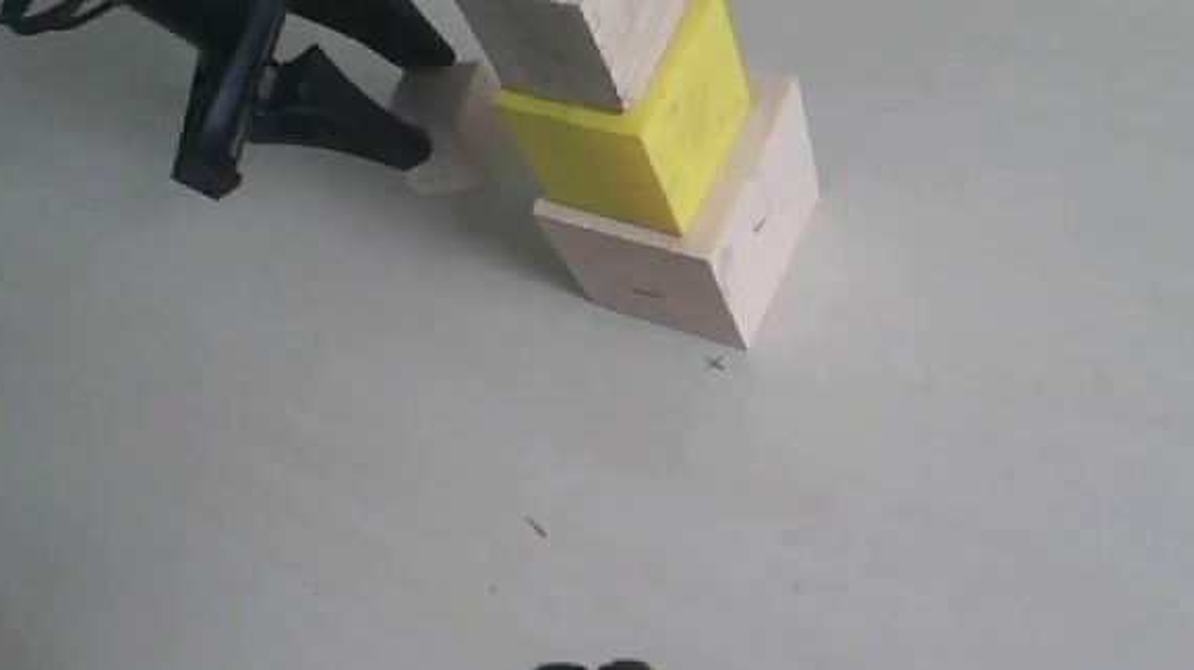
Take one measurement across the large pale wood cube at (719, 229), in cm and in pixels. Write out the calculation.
True span ≈ 10.9 cm
Edges: (596, 301), (816, 174)
Span in the image = sqrt((816 - 596)^2 + (301 - 174)^2) = 254 px
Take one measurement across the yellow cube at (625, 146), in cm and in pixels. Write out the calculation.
True span ≈ 8.2 cm
Edges: (544, 186), (747, 87)
Span in the image = sqrt((747 - 544)^2 + (186 - 87)^2) = 226 px
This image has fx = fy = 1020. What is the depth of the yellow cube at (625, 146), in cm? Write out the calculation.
Distance = focal length * true span / span in the image = 1020 * 8.2 / 226 = 37.0 cm
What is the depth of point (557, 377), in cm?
47.2
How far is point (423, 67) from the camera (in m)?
0.520
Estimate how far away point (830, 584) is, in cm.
39.8
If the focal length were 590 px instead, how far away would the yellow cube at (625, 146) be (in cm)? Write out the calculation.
Distance = focal length * true span / span in the image = 590 * 8.2 / 226 = 21.4 cm
